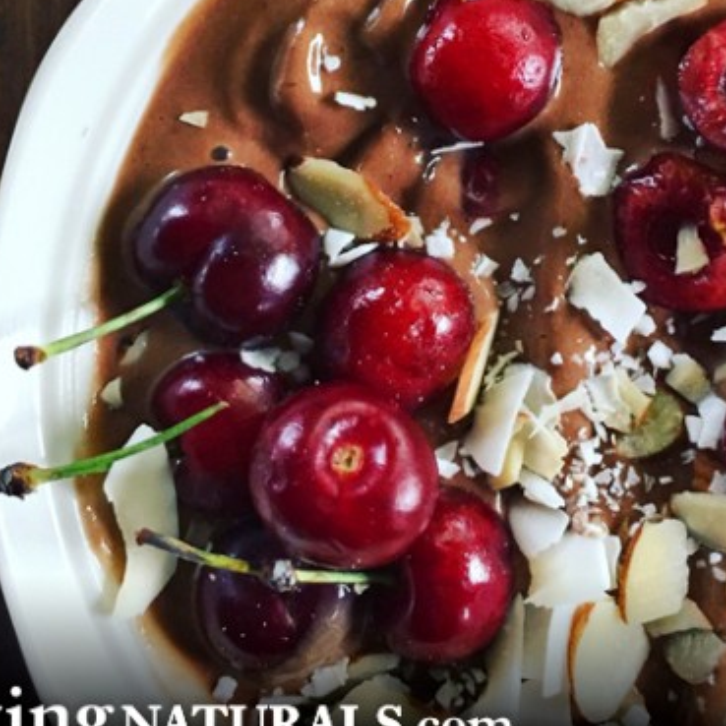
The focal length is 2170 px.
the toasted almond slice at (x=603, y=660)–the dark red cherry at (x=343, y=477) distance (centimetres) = 4.5
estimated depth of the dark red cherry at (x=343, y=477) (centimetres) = 26.3
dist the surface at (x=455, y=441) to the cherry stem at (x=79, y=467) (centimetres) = 4.9
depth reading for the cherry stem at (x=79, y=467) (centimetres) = 26.4
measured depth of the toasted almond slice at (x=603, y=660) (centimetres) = 27.9
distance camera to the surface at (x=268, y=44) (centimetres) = 28.3
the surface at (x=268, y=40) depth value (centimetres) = 28.3
